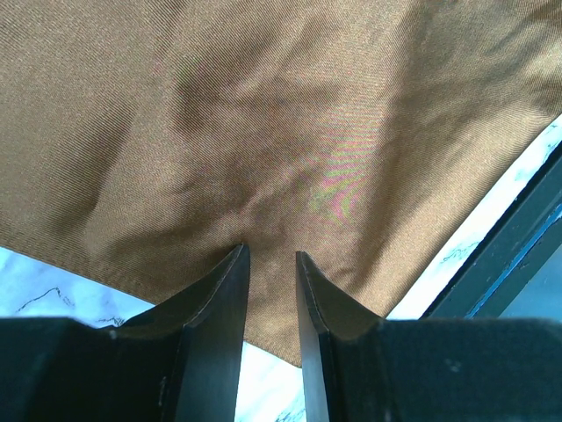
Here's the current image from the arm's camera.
Q1. how much do we shift the wrist sideways to center the fingers on the cloth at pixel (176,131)
A1. 1.2 inches to the left

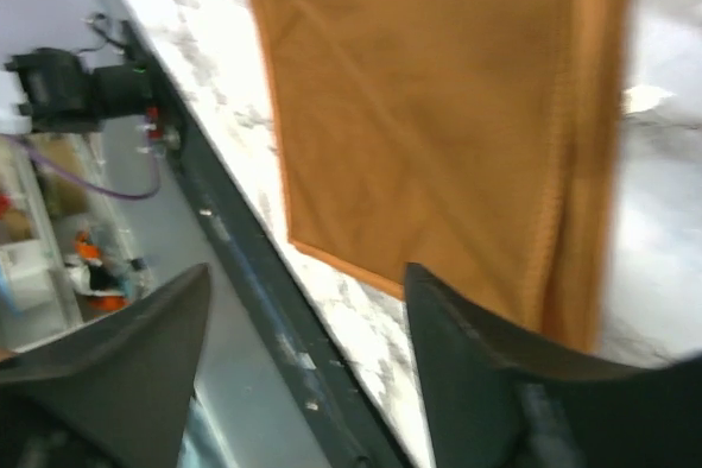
Q2. how much do we shift the wrist sideways to center the fingers on the cloth at pixel (444,61)
A2. 2.4 inches to the right

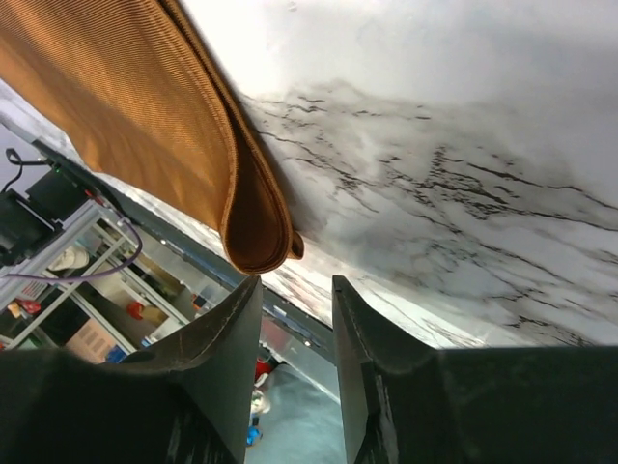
Q3. how much do we shift the wrist sideways to center the fingers on the cloth at pixel (121,72)
A3. 2.5 inches to the left

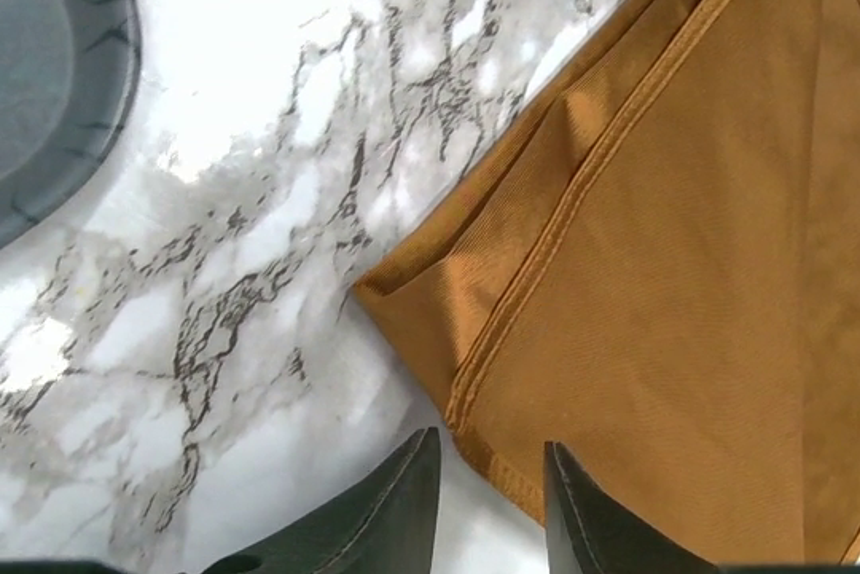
Q4. how much do we shift the wrist sideways to center the fingers on the brown napkin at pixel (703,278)
A4. 2.8 inches to the right

